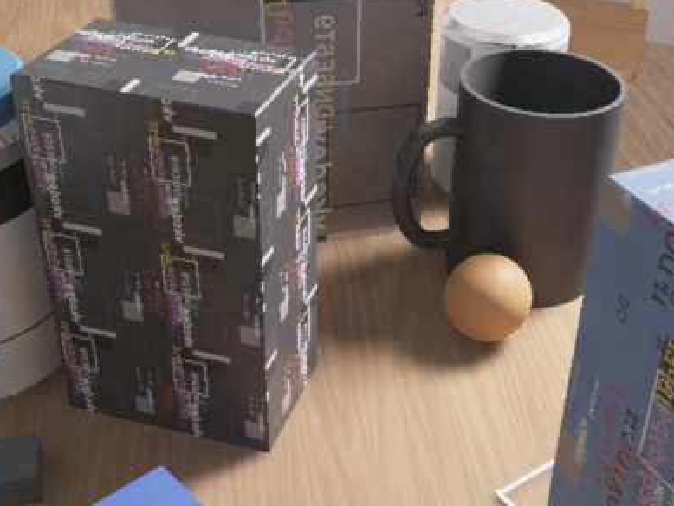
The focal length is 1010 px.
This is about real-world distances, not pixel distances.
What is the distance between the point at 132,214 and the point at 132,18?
0.130 meters

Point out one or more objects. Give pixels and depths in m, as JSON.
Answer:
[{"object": "box", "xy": [177, 224], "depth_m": 0.382}, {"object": "block", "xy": [11, 472], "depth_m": 0.406}]

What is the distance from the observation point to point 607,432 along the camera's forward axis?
11.32 inches

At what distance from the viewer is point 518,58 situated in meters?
0.527

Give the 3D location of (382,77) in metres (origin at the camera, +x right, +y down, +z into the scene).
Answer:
(0.023, -0.091, 0.523)

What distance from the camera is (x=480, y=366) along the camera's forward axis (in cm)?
48.1

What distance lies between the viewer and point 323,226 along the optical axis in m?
0.564

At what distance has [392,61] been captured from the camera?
0.519 m

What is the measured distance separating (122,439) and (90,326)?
53mm

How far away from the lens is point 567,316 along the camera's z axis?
1.688 ft

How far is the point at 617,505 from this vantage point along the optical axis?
291 millimetres

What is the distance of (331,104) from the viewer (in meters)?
0.524

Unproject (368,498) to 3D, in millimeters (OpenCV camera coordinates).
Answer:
(13, 100, 413)

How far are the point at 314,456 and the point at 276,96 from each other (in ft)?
0.525
